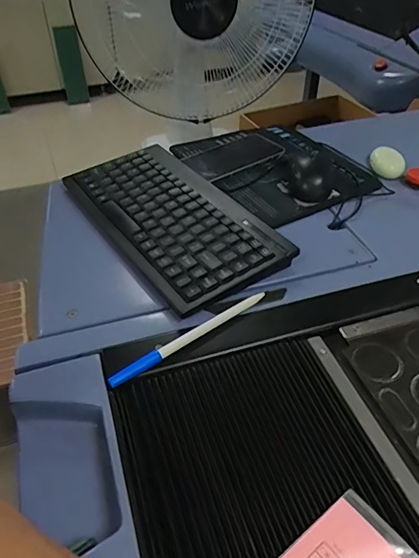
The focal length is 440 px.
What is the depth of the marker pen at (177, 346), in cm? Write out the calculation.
Edges: (108, 384), (265, 294)
Real span parallel to the image plane ~ 16.3 cm
Span in the image = sqrt((265 - 108)**2 + (384 - 294)**2) = 181 px
Depth = focal length * real span / span in the image = 440 * 16.3 / 181 = 39.6 cm
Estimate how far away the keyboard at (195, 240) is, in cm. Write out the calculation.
Edges: (63, 180), (298, 252)
Real span parallel to the image plane ~ 29.0 cm
Span in the image = sqrt((298 - 63)**2 + (252 - 180)**2) = 246 px
Depth = focal length * real span / span in the image = 440 * 29.0 / 246 = 51.9 cm
